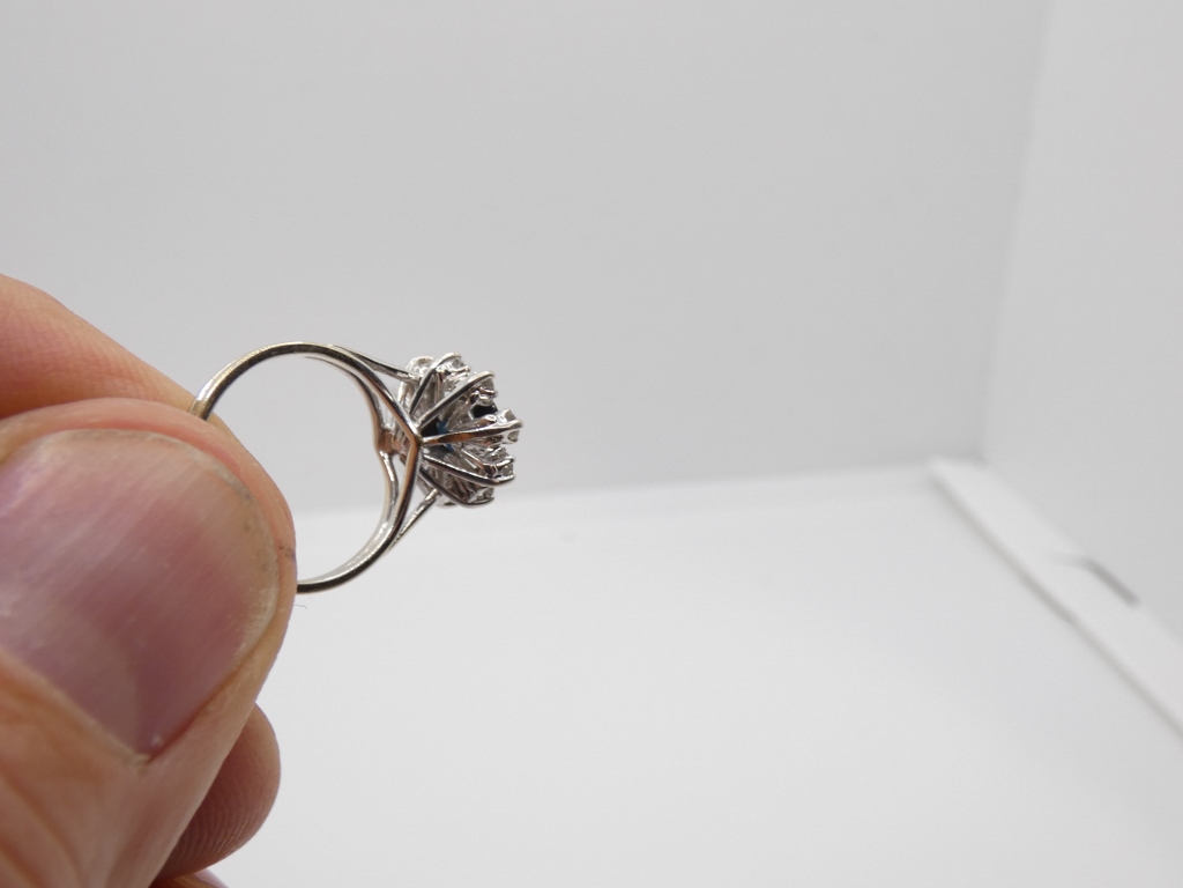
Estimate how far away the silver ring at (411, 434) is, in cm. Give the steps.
Edges: (298, 581), (513, 460)
True size ≈ 1.9 cm
Size in the image = √((513 - 298)² + (581 - 460)²) = 247 px
Focal length ≈ 960 px
Distance = focal length × true size / size in the image = 960 × 1.9 / 247 = 7.4 cm
